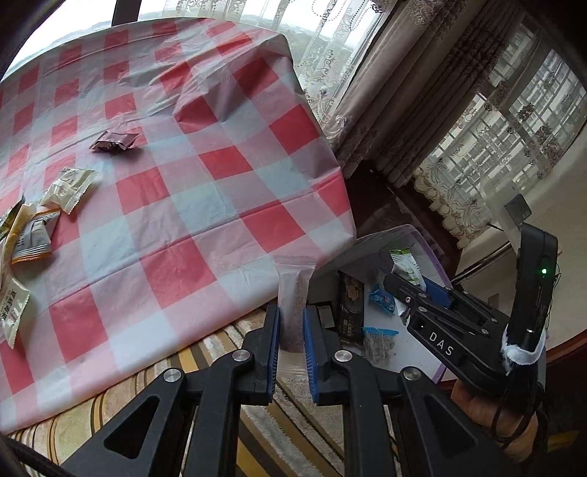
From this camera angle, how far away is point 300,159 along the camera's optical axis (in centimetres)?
29.1

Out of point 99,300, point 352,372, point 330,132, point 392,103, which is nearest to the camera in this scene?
point 352,372

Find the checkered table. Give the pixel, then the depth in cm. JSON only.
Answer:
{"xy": [205, 205], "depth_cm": 22.6}

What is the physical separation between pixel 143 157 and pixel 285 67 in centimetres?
23.5

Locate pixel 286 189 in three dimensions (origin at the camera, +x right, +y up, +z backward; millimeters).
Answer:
(-4, 81, -278)

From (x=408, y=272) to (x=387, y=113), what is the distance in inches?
41.99

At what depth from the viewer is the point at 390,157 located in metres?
1.422

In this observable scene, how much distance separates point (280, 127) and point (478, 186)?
1640 millimetres

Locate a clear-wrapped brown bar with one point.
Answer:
[292,290]

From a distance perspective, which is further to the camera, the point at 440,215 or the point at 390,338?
the point at 440,215

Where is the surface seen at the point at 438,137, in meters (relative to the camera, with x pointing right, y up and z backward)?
(0.971, 0.758, -1.097)

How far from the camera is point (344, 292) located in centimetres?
38.2

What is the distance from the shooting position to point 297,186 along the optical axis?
0.286m

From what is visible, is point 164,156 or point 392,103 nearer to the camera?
point 164,156

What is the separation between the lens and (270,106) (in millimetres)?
273

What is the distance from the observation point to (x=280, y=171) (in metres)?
0.288

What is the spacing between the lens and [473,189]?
3.883 feet

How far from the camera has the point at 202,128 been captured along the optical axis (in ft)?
0.921

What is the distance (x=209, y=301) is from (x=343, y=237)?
0.567 ft
